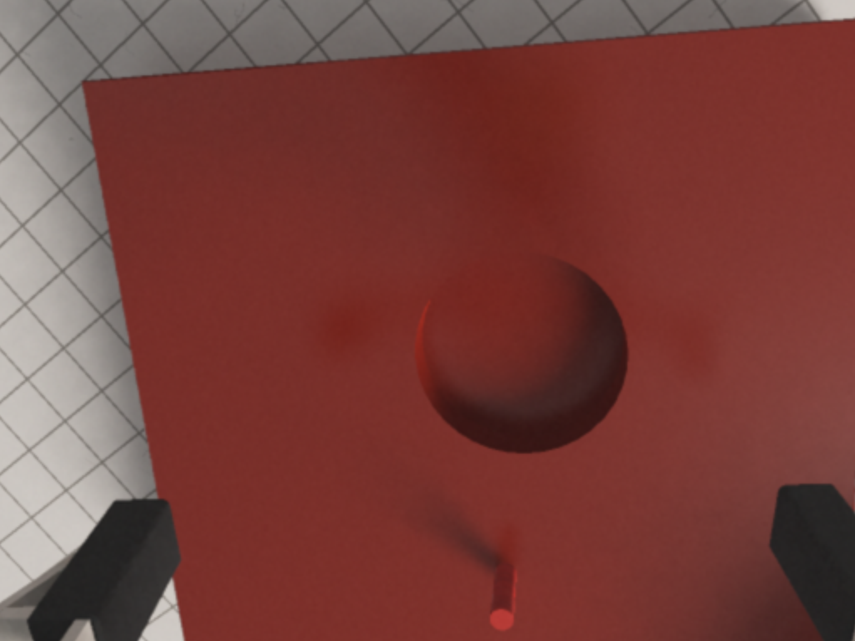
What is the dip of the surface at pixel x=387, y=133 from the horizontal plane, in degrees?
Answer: 0 deg
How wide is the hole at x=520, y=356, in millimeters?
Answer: 48 millimeters
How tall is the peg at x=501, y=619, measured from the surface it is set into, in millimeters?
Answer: 16 millimeters
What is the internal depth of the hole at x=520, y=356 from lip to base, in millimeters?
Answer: 10 millimeters
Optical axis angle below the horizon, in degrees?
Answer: 70 deg
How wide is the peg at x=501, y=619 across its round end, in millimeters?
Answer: 5 millimeters
